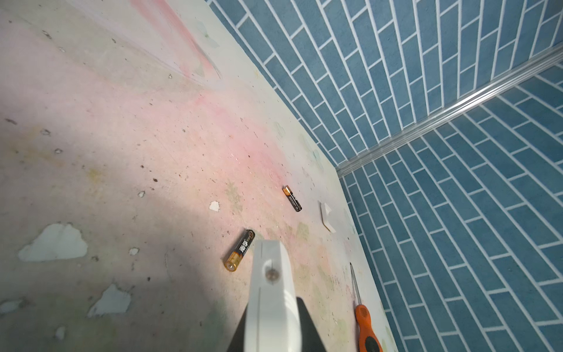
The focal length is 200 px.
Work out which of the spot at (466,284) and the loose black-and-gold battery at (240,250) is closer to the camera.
loose black-and-gold battery at (240,250)
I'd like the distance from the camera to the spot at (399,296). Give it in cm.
55.0
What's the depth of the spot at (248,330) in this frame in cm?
6.2
